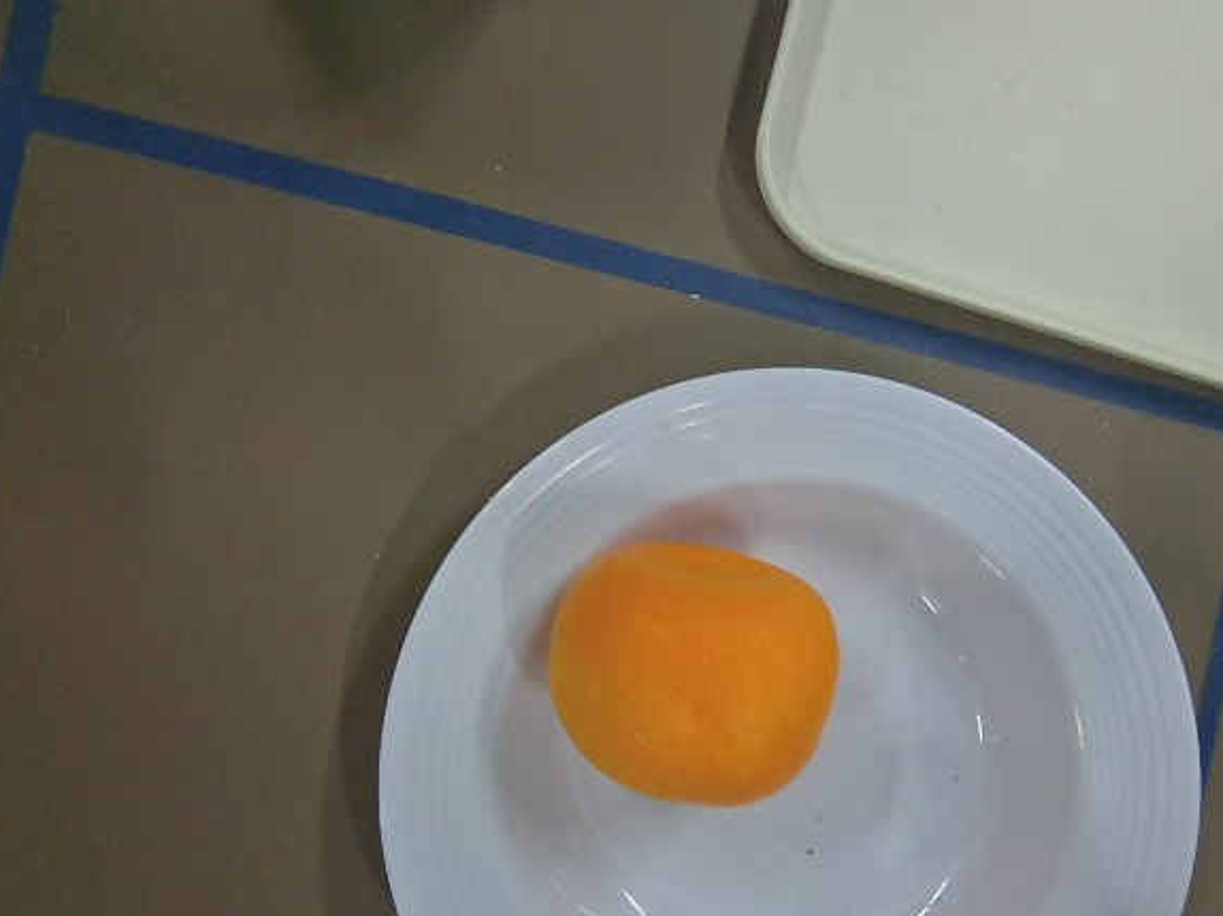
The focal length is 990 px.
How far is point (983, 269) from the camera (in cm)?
31.6
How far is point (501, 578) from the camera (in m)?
0.271
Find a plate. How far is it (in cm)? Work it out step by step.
Pixel: (989, 814)
Endpoints: (390, 695), (1187, 695)
Span in the image = 1187 − 390 = 797 px
True span ≈ 24.6 cm
Distance = focal length × true span ÷ span in the image = 990 × 24.6 ÷ 797 = 30.6 cm
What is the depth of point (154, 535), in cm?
27.3
